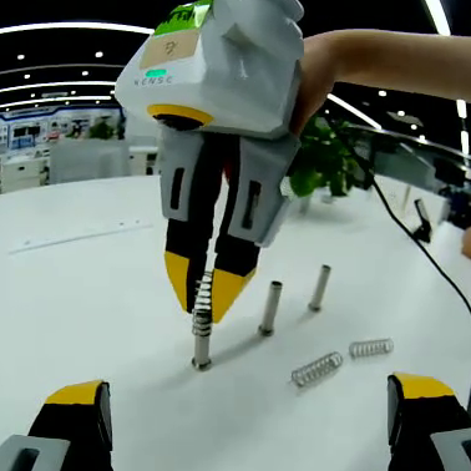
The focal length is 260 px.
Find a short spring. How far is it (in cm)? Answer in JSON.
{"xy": [202, 309], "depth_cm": 18.8}
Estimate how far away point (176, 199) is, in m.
0.165
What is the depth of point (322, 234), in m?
0.604
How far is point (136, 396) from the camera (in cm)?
17.2
